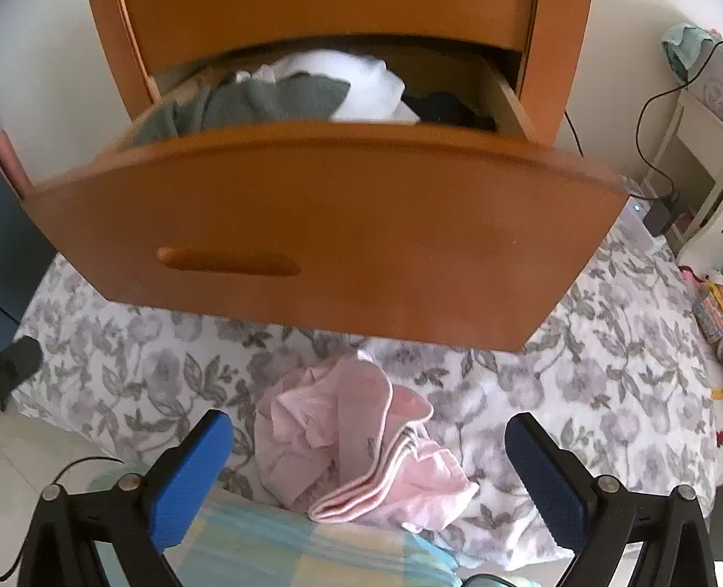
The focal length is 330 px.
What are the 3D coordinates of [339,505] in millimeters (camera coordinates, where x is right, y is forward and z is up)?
(-17, 205, -156)

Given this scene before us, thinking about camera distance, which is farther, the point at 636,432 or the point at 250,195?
the point at 636,432

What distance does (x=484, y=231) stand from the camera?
0.129 m

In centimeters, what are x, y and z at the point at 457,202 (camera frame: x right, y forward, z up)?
(3.7, 12.0, 3.6)

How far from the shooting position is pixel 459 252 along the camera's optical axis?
0.143 meters

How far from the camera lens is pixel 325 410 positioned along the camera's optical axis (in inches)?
10.69

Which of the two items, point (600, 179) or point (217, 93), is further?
point (217, 93)

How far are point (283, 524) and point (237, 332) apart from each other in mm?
245

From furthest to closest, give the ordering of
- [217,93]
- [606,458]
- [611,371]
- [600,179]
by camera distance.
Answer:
[611,371], [606,458], [217,93], [600,179]

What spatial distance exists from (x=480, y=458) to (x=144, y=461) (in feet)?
1.226

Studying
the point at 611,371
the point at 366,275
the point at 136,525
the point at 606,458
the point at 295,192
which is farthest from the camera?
the point at 611,371

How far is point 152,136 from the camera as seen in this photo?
0.647 ft

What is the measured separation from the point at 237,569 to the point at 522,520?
259 millimetres

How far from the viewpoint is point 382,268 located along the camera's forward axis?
0.532 feet

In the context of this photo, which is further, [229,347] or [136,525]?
[229,347]

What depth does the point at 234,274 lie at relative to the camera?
7.40 inches

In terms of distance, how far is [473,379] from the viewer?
0.325 metres

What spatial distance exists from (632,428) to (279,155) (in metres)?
0.443

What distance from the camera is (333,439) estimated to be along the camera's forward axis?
10.27 inches

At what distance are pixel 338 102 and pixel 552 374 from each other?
0.347m

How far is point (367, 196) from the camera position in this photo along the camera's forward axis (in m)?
0.126

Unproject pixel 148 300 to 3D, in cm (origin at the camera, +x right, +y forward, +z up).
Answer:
(-18.6, 24.2, -0.3)

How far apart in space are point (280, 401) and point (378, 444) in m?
0.101
